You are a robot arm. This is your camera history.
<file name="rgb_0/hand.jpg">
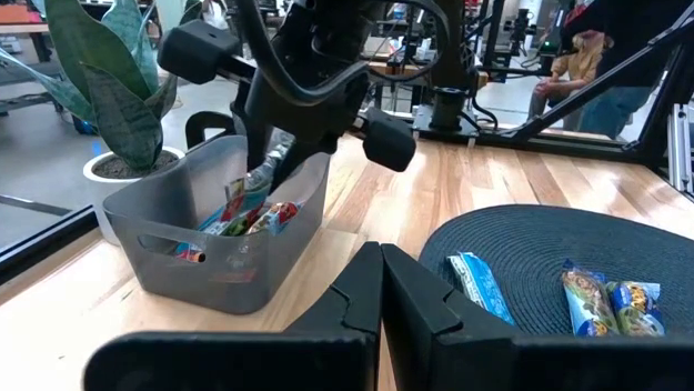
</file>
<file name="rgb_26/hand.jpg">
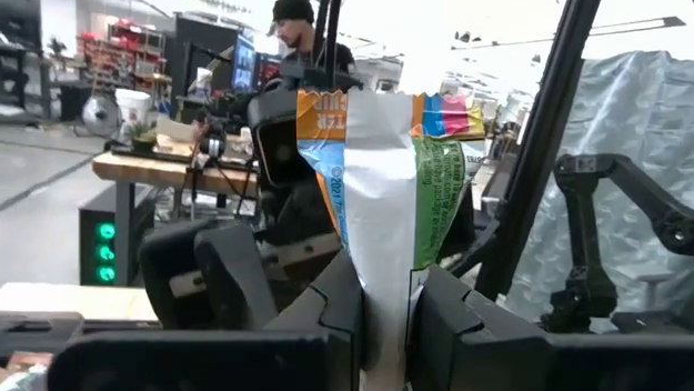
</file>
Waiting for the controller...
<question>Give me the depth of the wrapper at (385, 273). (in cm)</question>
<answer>around 7.7 cm</answer>
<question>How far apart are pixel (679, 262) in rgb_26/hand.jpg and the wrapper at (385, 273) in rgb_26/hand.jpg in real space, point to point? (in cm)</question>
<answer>around 229.0 cm</answer>
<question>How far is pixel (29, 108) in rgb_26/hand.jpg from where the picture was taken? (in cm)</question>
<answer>around 478.3 cm</answer>
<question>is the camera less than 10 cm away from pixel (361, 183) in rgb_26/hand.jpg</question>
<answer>yes</answer>
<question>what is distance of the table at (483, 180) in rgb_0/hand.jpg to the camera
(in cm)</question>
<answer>around 55.7 cm</answer>
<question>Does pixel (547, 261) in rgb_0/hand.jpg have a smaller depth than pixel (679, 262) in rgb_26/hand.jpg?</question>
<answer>yes</answer>
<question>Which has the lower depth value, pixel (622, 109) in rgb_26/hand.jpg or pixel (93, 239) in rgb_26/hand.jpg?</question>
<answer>pixel (93, 239) in rgb_26/hand.jpg</answer>
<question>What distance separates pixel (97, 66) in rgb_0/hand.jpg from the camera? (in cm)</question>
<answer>around 27.9 cm</answer>
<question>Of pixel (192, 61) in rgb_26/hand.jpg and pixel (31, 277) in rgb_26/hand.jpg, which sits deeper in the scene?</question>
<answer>pixel (192, 61) in rgb_26/hand.jpg</answer>
